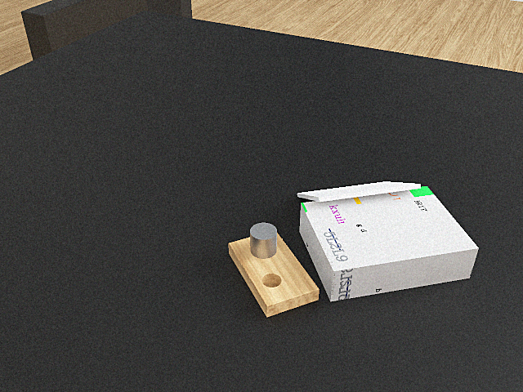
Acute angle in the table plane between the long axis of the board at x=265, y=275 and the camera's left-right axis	66°
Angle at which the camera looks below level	35°
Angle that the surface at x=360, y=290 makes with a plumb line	0°
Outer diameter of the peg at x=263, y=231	2.4 cm
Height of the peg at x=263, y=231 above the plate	2.2 cm
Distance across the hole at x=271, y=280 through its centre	1.7 cm
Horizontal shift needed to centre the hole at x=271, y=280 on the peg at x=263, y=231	4.0 cm
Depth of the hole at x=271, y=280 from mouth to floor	1.2 cm
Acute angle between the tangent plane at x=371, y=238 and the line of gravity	90°
